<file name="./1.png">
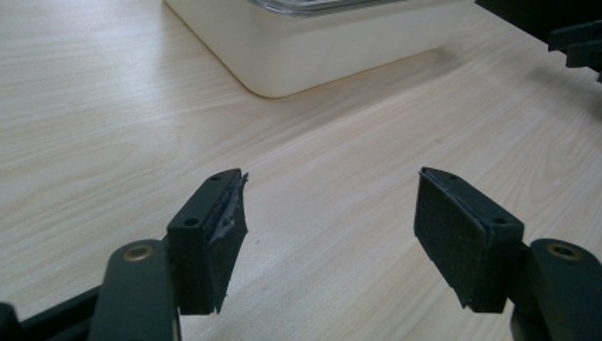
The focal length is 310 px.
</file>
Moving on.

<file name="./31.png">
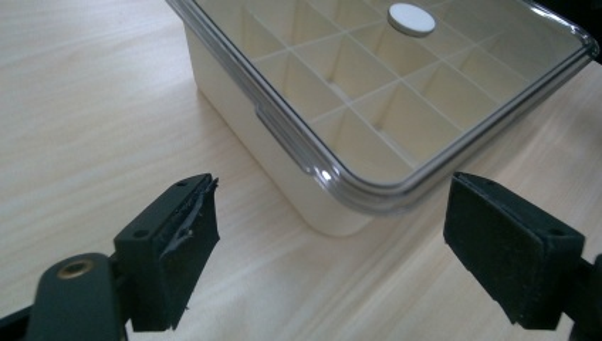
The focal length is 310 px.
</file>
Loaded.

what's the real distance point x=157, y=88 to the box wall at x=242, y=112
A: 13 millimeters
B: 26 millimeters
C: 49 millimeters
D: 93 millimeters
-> D: 93 millimeters
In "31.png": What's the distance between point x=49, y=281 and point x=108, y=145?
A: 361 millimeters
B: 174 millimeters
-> B: 174 millimeters
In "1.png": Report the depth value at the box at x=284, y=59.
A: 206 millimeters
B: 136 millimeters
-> A: 206 millimeters
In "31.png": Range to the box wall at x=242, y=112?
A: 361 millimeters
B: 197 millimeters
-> B: 197 millimeters
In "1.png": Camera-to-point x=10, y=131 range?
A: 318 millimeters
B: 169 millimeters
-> B: 169 millimeters
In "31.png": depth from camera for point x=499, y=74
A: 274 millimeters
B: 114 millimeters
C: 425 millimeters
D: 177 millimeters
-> A: 274 millimeters
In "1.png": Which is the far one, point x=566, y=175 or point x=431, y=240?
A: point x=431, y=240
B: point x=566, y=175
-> B: point x=566, y=175
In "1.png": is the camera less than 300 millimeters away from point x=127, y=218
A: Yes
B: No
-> A: Yes
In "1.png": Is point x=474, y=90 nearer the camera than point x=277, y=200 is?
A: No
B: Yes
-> A: No
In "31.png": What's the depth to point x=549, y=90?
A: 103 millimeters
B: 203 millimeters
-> B: 203 millimeters
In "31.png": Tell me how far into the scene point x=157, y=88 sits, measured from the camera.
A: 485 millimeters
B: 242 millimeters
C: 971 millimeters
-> B: 242 millimeters
